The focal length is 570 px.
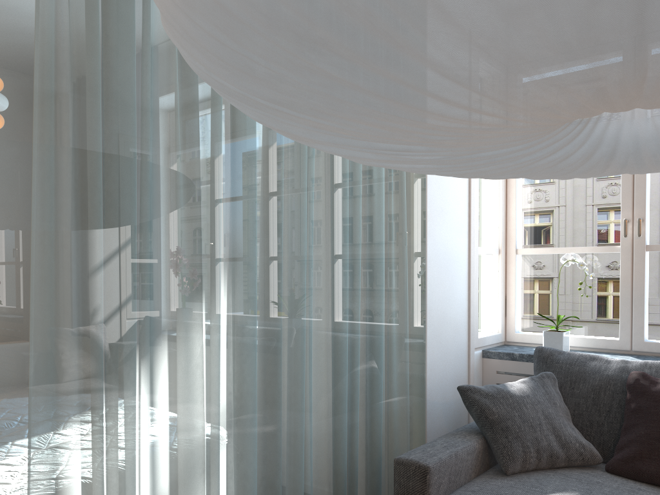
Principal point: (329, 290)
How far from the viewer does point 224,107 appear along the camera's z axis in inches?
68.7

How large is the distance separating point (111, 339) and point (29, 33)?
0.74 m

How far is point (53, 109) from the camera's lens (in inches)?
53.0

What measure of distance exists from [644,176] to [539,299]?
199ft

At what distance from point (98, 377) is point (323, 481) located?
103 cm

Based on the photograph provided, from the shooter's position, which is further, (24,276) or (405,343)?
(405,343)

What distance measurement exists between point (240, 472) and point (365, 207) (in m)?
1.13

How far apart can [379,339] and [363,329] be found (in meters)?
0.13

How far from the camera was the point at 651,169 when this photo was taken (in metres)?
1.14

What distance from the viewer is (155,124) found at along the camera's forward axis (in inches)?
61.3

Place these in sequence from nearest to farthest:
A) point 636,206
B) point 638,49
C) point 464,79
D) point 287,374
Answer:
point 638,49
point 464,79
point 287,374
point 636,206

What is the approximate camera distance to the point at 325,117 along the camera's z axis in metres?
0.85

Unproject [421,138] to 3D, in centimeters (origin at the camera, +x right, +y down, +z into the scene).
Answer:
(14, -23, 87)

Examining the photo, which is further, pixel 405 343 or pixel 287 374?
pixel 405 343

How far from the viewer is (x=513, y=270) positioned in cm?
341

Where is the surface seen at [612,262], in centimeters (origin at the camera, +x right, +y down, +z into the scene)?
(2745, -275, 5535)

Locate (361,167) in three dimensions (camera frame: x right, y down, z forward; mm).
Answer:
(126, -496, 2296)

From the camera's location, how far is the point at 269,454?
1.92 m

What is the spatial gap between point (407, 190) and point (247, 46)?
194 cm

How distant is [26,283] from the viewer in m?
1.30

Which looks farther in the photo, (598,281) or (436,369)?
(598,281)

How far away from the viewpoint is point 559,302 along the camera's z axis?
5865 centimetres

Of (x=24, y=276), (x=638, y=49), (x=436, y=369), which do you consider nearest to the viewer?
(x=638, y=49)
